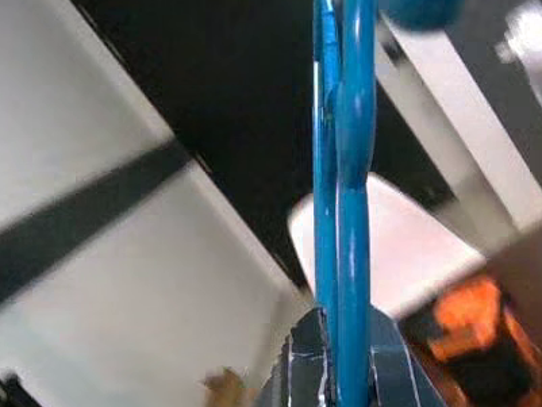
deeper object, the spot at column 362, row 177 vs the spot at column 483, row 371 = The spot at column 483, row 371.
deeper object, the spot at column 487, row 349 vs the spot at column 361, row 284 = The spot at column 487, row 349.
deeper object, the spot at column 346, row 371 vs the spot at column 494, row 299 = The spot at column 494, row 299.
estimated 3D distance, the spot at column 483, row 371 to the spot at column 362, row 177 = 39.4 cm.
